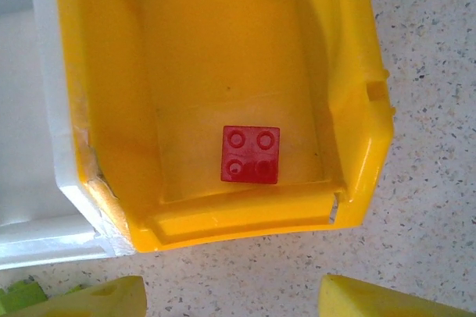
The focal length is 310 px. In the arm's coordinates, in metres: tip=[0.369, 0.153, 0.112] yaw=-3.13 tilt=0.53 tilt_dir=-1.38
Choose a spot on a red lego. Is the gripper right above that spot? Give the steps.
Red lego: at (251, 147)
Spot straight below the gripper: (247, 243)
Error right in the picture ≈ 0.004 m
Error up in the picture ≈ 0.056 m
Picture right, in the arm's axes = (cos(yaw), sin(yaw)) = (cos(-3.13), sin(-3.13)) = (-1.000, -0.012)
Picture up, in the arm's axes = (-sin(yaw), cos(yaw)) = (0.012, -1.000)
Move = error right * picture right + error up * picture up = 0.004 * (-1.000, -0.012) + 0.056 * (0.012, -1.000) = (-0.003, -0.056) m
Goal = tip + move = (0.369, 0.153) + (-0.003, -0.056) = (0.366, 0.097) m
Distance to move = sqrt((-0.003)^2 + (-0.056)^2) = 0.056 m
Lined up (within 0.02 m)? 0.056 >= 0.02, so no
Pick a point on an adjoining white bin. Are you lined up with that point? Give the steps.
Adjoining white bin: at (28, 225)
Spot straight below the gripper: (247, 243)
Error right in the picture ≈ -0.126 m
Error up in the picture ≈ 0.013 m
Picture right, in the arm's axes = (cos(yaw), sin(yaw)) = (cos(-3.13), sin(-3.13)) = (-1.000, -0.012)
Picture up, in the arm's axes = (-sin(yaw), cos(yaw)) = (0.012, -1.000)
Move = error right * picture right + error up * picture up = -0.126 * (-1.000, -0.012) + 0.013 * (0.012, -1.000) = (0.126, -0.011) m
Goal = tip + move = (0.369, 0.153) + (0.126, -0.011) = (0.495, 0.142) m
Distance to move = sqrt(0.126^2 + (-0.011)^2) = 0.126 m
Lined up (within 0.02 m)? 0.126 >= 0.02, so no
